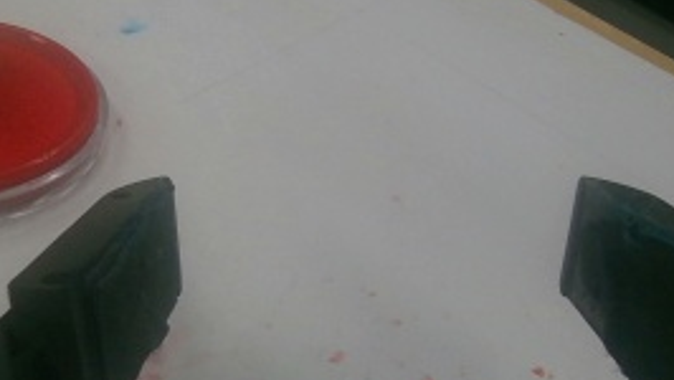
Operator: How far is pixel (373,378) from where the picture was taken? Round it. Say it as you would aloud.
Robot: Fifteen centimetres.
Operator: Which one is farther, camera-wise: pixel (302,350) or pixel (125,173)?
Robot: Pixel (125,173).
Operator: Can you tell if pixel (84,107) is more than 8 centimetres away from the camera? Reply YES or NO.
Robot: YES.
